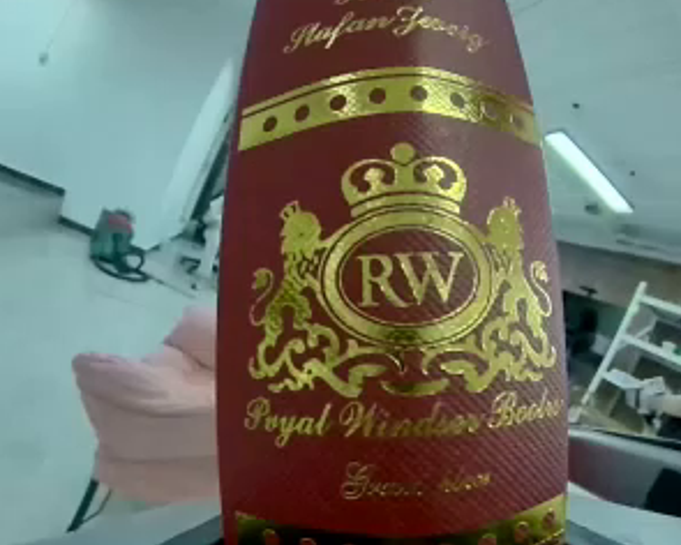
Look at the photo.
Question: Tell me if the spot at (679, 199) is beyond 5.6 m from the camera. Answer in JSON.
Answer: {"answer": false}

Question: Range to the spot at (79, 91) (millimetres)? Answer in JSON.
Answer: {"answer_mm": 3036}

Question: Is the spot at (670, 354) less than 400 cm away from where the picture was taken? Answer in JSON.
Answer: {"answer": true}

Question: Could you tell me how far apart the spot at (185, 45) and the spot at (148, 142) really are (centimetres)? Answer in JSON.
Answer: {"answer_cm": 107.3}

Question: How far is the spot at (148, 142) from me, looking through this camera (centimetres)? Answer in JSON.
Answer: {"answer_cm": 335.2}

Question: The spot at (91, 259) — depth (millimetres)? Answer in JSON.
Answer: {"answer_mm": 2739}

